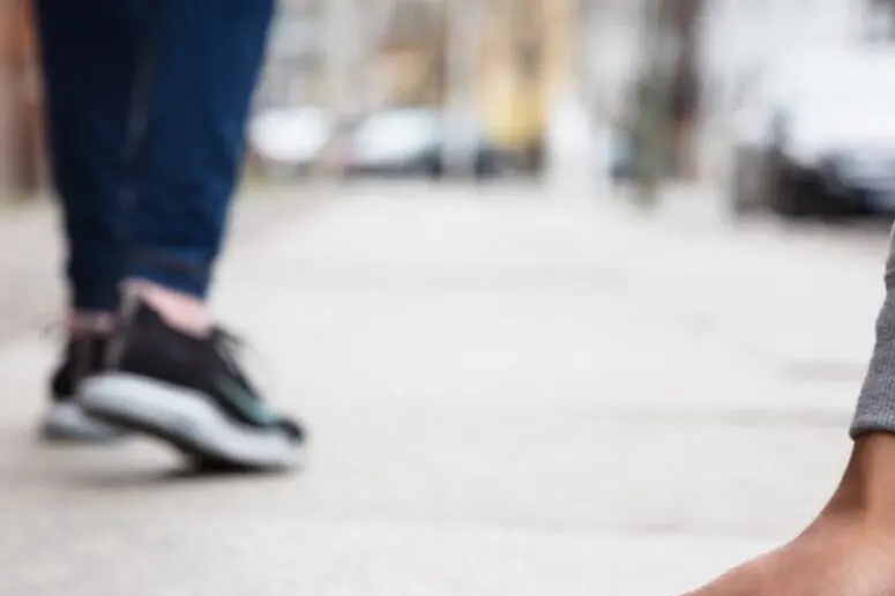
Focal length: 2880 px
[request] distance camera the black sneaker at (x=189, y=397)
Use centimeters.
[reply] 270.3 cm
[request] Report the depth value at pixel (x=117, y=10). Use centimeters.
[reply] 304.3 cm
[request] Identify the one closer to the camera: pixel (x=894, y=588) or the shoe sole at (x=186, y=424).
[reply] pixel (x=894, y=588)
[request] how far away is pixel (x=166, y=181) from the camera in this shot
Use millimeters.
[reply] 2784 mm
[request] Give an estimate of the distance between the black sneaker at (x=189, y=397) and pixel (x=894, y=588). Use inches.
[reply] 54.1 in
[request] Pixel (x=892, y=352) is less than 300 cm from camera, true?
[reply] yes
